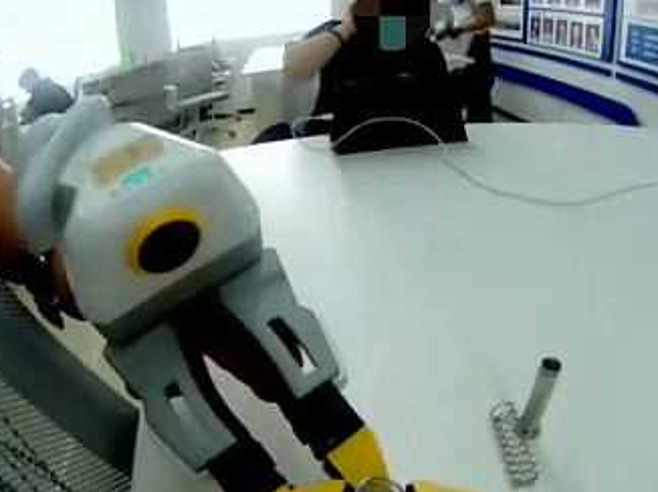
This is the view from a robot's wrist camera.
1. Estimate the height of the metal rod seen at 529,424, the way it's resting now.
6 centimeters
